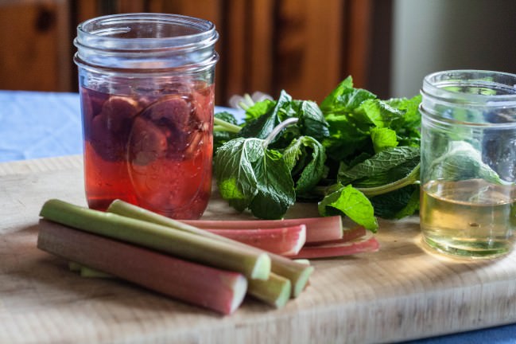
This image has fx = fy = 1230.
Depth of the red liquid in jar at x=149, y=150 from the viewer?
around 29.0 inches
How far is the rhubarb stalk at x=161, y=238 from me, looking through this camera?
around 26.8 inches
Is the gap between the camera and the pink rhubarb stalk at x=147, y=267 smaller than 10 inches? (yes/no)
no
Need depth of the spot at pixel x=65, y=121 from the camera.
around 40.5 inches
What's the camera's distance to the jar rim at x=154, y=40?
around 28.6 inches
